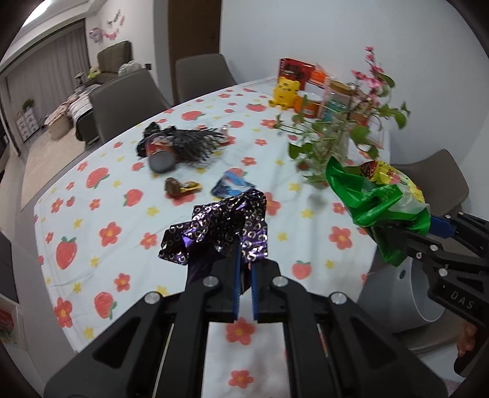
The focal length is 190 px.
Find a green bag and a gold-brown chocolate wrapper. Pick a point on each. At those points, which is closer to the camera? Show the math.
Green bag: pixel (382, 208), depth ≈ 10.9 cm
Gold-brown chocolate wrapper: pixel (180, 187), depth ≈ 34.8 cm
Depths: 10.9 < 34.8
Answer: green bag
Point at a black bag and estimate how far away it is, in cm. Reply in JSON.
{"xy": [150, 130], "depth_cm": 44.4}
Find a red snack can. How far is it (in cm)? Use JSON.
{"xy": [157, 148], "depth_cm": 36.7}
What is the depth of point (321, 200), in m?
0.385
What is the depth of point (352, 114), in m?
0.355
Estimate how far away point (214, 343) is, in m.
0.206
